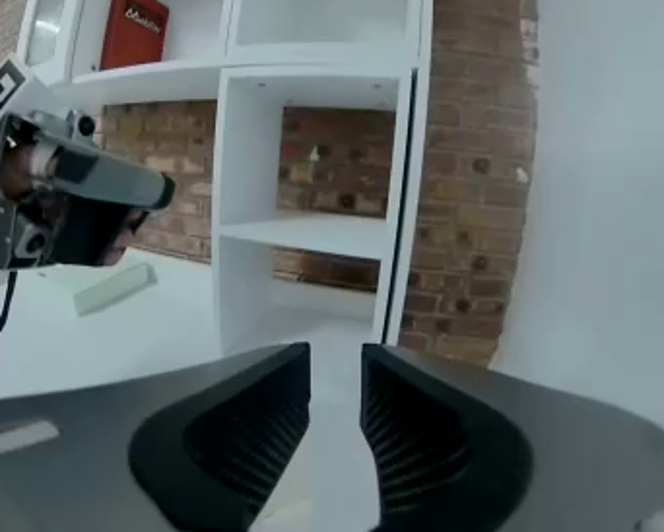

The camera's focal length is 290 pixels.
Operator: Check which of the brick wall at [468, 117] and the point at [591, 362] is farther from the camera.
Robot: the brick wall at [468, 117]
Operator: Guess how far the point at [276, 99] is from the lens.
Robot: about 51.3 cm
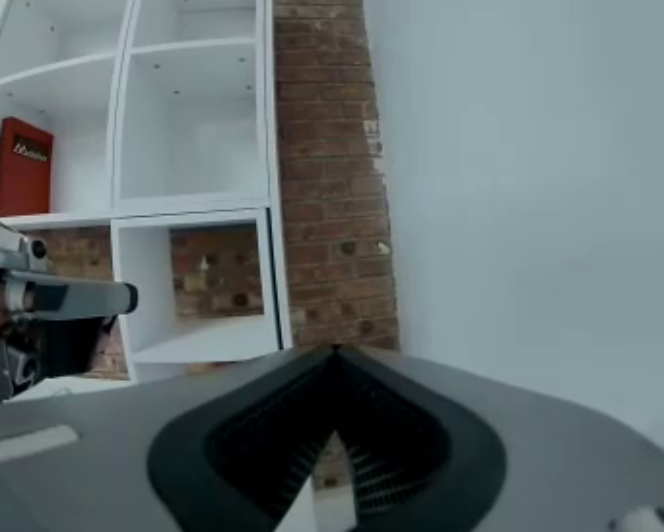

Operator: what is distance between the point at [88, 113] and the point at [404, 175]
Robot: about 88.7 cm
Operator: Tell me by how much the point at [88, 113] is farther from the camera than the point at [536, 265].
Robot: about 27.9 cm
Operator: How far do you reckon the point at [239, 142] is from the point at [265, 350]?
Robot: about 50.2 cm
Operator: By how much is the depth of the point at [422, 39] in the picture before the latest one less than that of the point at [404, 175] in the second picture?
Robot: 38.5 cm
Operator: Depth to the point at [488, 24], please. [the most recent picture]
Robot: about 29.2 cm
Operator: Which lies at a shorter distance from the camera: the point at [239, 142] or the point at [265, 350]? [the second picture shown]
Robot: the point at [265, 350]
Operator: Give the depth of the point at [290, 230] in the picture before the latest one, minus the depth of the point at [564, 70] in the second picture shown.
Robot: 25.5 cm
